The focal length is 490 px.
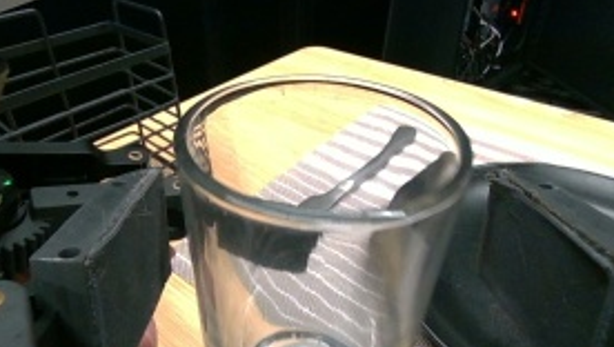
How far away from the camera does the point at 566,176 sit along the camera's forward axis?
35.7 cm

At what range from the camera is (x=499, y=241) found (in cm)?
11.3

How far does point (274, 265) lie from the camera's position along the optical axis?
3.09 inches

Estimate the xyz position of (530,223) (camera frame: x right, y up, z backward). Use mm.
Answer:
(47, -11, -104)

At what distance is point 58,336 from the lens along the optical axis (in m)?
0.080

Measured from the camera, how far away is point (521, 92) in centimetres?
194.7

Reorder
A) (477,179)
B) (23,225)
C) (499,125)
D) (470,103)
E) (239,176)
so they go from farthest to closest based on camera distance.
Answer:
1. (470,103)
2. (499,125)
3. (477,179)
4. (239,176)
5. (23,225)

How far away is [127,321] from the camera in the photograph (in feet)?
0.307

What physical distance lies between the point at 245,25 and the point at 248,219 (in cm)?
148.6

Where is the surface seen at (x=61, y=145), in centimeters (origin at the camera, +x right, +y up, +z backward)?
(-7.7, 0.9, -14.8)

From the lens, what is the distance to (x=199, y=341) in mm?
270

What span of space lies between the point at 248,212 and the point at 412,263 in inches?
1.15

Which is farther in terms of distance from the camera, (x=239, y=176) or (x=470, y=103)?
(x=470, y=103)

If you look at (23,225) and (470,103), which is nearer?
(23,225)

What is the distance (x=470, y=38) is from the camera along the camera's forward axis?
167.9cm

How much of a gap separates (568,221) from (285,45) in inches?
58.95

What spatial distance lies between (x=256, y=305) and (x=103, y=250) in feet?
0.095

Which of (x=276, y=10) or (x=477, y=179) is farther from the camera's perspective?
(x=276, y=10)

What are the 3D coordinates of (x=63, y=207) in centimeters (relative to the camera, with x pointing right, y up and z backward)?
(-6.2, -0.9, -11.9)

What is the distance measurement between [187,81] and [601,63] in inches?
50.95

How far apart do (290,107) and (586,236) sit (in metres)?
0.076

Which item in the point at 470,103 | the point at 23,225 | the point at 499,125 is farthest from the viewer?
the point at 470,103

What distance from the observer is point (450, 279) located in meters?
0.295
